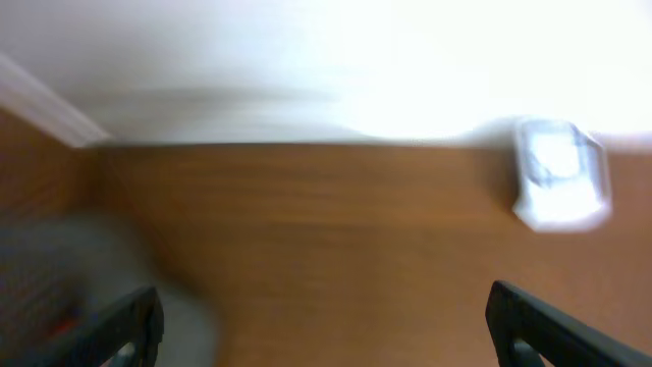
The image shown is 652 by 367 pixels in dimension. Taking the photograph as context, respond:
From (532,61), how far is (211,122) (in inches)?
19.17

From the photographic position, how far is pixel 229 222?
1.807 ft

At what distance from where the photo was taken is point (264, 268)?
0.512 metres

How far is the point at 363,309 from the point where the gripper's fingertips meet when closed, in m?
0.404

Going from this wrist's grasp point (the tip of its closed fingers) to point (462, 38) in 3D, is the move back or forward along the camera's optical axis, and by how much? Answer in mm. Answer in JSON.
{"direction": "forward", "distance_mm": 291}

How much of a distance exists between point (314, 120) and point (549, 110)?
361 millimetres

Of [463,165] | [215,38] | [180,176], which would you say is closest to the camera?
[215,38]

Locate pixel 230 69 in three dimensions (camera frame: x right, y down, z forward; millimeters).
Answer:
(-132, -157, 452)

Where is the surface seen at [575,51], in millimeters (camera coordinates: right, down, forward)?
(297, -160, 392)

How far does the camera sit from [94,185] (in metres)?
0.618

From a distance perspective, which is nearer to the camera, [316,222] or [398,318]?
[398,318]

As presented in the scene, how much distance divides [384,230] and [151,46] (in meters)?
0.411

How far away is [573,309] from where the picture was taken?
1.428 ft

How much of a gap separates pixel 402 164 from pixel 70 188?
0.619 metres

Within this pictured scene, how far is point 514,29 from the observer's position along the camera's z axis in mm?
369

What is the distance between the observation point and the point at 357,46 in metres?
0.405

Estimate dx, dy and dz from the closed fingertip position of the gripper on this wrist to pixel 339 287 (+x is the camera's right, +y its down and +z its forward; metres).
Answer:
(0.019, 0.118, 0.390)

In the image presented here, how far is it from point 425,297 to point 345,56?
34.5cm

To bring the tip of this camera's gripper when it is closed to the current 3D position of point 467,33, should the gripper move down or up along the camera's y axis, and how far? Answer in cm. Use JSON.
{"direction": "up", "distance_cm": 20.8}

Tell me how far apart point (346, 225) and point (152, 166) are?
0.385 metres

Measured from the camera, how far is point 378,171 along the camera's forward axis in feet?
1.817

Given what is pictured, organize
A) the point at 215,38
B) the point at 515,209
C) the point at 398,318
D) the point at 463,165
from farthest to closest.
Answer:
the point at 463,165
the point at 515,209
the point at 398,318
the point at 215,38

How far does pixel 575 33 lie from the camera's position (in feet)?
1.215

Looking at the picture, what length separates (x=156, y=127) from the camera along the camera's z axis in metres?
0.595

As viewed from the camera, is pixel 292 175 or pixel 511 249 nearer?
pixel 511 249

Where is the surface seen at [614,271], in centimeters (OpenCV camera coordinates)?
(39.3, 11.9, 44.7)

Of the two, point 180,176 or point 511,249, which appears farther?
point 180,176
